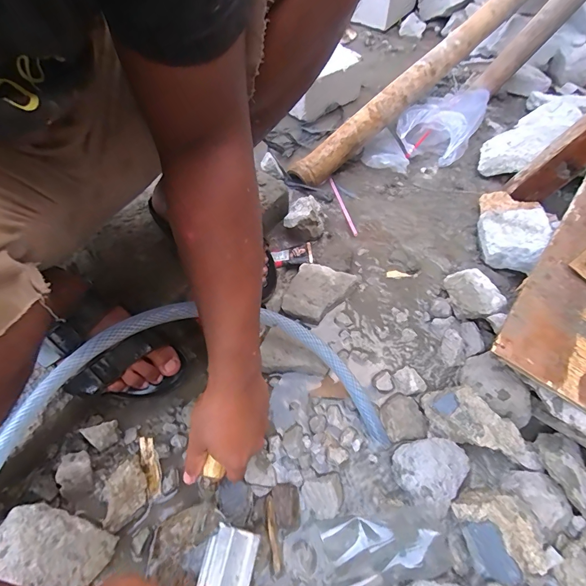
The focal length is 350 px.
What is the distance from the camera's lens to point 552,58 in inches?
43.15

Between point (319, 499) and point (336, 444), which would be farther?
point (336, 444)

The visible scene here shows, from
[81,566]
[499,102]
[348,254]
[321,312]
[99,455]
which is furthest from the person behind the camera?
[499,102]

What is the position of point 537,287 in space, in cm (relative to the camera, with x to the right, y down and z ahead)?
(32.9, -0.8, 47.2)

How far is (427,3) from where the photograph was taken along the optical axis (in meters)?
1.214

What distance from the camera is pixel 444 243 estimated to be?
0.647 m

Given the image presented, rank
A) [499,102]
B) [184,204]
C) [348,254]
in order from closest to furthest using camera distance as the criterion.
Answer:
1. [184,204]
2. [348,254]
3. [499,102]

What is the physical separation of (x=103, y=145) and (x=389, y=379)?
438 millimetres

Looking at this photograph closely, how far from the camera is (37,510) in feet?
1.209

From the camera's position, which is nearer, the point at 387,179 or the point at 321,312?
the point at 321,312

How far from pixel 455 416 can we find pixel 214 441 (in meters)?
0.289

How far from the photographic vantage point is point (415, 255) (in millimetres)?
619

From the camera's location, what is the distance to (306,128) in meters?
0.866

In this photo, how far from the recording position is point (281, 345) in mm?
485

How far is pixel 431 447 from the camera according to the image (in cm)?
42.9

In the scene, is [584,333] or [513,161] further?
[513,161]

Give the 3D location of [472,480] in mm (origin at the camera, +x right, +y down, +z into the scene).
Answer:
(217, 227, 428)

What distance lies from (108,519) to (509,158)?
2.959ft

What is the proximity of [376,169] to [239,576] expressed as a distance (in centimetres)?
75.7

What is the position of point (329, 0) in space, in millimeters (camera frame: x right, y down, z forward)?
(31, -246, 291)

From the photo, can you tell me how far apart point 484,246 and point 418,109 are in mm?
389

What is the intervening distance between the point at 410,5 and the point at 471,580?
161.6 cm

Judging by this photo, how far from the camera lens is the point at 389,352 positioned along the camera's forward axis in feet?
1.697
